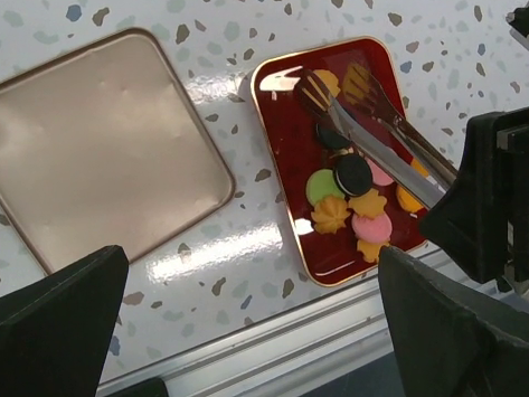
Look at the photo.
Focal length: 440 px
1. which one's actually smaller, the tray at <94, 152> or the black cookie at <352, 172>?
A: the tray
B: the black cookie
B
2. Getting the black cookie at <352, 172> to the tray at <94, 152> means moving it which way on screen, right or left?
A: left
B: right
A
